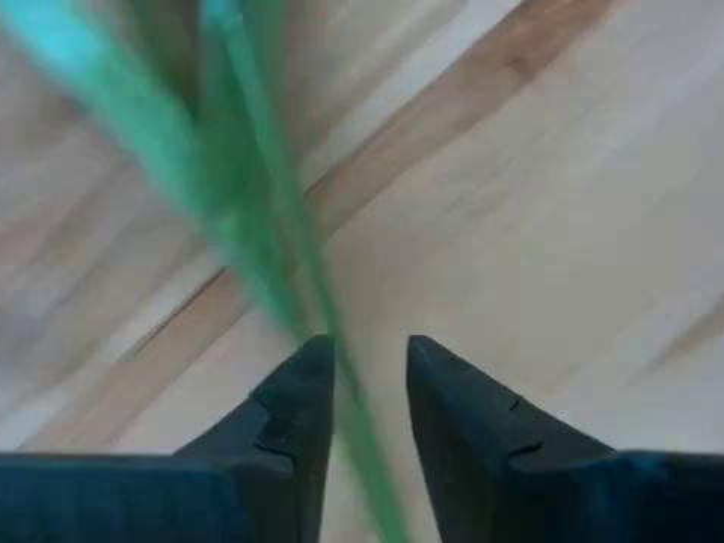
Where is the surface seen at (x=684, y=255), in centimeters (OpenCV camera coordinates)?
(9.3, -0.5, 14.7)

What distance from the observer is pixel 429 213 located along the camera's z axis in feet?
0.424

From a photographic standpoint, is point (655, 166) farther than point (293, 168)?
Yes

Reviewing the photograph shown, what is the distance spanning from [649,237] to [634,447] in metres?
0.070

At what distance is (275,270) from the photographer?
12.3cm

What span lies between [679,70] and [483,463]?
12.0cm

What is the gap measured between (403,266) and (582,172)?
0.177ft

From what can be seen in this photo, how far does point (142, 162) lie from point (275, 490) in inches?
3.61

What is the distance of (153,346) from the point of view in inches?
4.92

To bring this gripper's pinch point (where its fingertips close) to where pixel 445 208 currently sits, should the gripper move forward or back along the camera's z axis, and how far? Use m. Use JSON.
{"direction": "forward", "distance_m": 0.020}

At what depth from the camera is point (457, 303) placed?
0.138 m

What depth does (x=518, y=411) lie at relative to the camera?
2.86 inches

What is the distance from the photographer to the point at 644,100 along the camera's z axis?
13.2cm

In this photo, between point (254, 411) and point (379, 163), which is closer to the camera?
point (254, 411)

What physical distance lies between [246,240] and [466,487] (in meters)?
0.074

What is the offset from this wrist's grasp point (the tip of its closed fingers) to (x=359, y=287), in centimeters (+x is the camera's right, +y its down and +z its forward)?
(-0.4, -1.6, 2.1)

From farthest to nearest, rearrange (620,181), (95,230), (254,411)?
1. (620,181)
2. (95,230)
3. (254,411)

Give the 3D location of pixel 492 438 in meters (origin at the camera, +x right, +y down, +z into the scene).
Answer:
(0.017, 0.022, 0.066)

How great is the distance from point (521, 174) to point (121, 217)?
10.2 centimetres

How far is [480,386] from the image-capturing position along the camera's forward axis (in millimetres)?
81

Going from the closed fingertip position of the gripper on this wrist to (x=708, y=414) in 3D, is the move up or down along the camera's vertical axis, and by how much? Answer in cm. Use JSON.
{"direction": "down", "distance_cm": 2.6}

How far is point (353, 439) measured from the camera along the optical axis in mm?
142

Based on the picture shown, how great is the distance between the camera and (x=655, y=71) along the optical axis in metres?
0.131

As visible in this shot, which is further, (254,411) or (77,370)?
(77,370)

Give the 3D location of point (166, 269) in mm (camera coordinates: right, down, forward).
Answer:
(-49, -1, 119)

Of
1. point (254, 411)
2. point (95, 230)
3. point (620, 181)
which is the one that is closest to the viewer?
point (254, 411)

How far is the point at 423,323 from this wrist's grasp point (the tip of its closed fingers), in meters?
0.031
